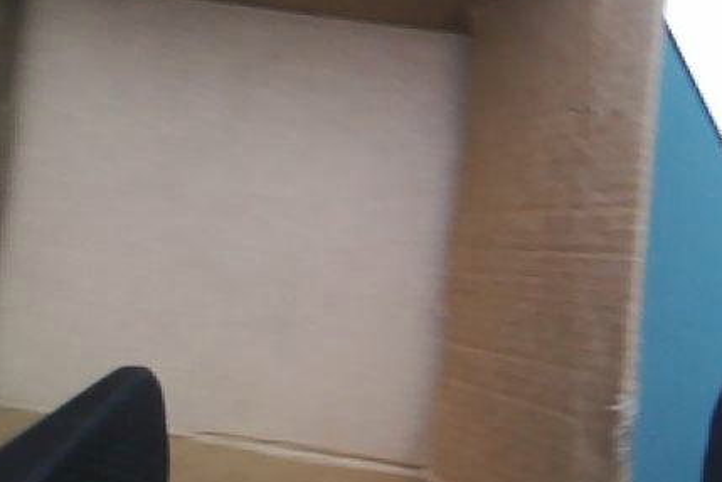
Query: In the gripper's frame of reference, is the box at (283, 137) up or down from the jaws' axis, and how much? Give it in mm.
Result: down by 21 mm
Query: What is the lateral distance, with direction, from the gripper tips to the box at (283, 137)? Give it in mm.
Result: left by 63 mm
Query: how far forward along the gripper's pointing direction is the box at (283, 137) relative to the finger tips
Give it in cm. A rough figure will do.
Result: 24 cm
